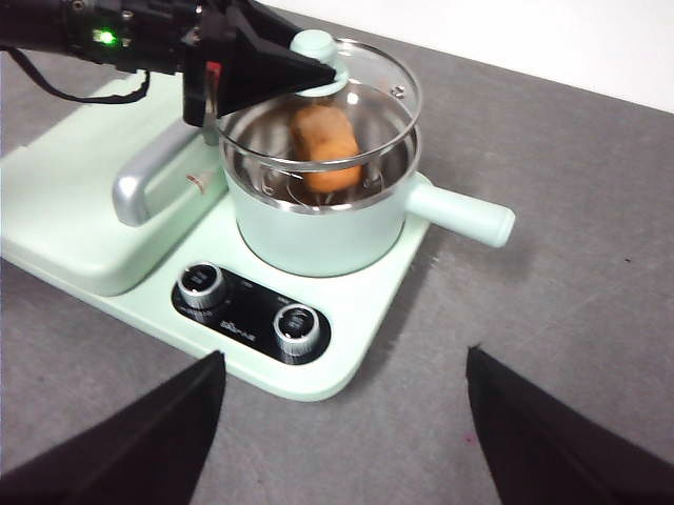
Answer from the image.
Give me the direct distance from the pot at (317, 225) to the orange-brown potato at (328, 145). About 0.068 m.
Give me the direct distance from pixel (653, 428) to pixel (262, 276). About 0.337 m.
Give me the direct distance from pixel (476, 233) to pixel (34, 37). About 0.314 m.
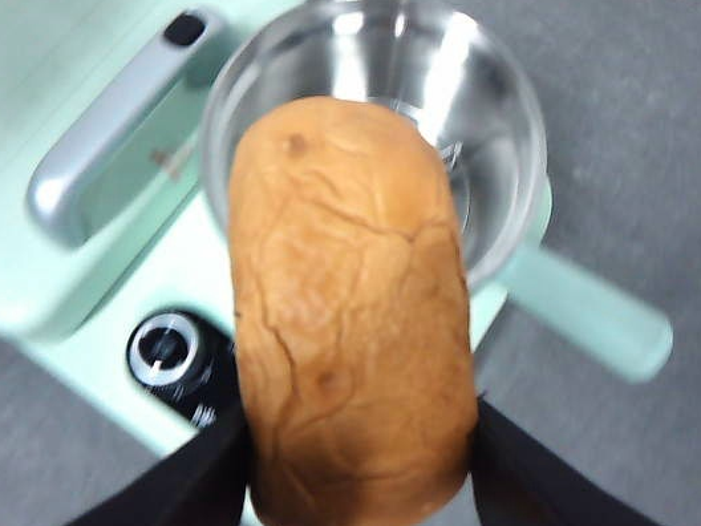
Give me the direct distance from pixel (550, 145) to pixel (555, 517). About 0.387 m.
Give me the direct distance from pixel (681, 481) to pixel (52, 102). About 0.425 m.
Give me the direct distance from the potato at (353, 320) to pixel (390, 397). About 0.015 m.
